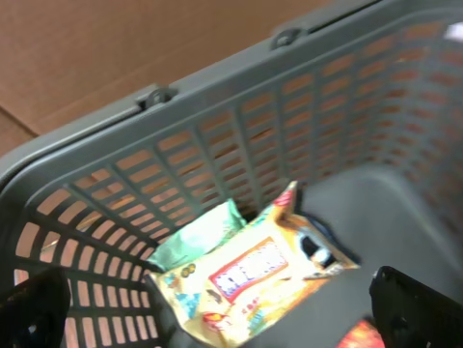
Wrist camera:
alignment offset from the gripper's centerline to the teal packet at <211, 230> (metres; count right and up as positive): -0.01, -0.15
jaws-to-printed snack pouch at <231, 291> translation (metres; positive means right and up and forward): 0.02, -0.20, 0.19
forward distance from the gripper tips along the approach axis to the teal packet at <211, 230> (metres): 0.23
